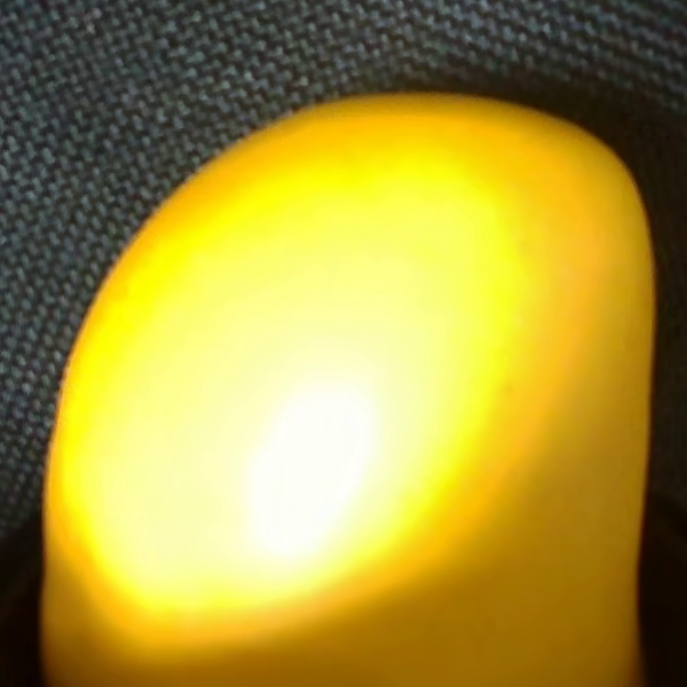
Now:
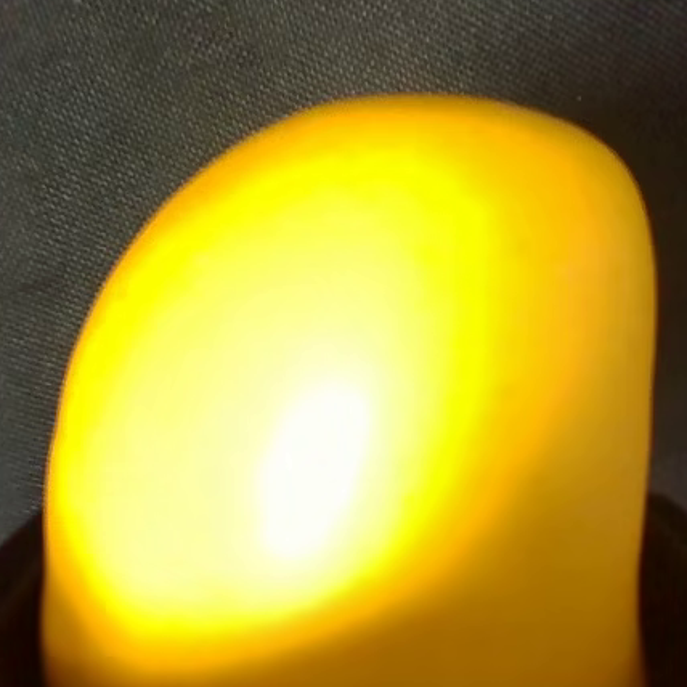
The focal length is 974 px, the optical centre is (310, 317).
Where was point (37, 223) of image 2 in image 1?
out of view
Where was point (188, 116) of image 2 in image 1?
hidden
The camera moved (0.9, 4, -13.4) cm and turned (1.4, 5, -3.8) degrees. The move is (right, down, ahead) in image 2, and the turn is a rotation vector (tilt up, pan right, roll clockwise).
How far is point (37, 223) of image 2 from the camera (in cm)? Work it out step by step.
Match in image 1: out of view, so can't triangulate
Depth by eye ≈ 25.2 cm
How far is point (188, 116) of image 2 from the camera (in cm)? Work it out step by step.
Match in image 1: hidden, so can't triangulate
Depth by eye ≈ 24.5 cm
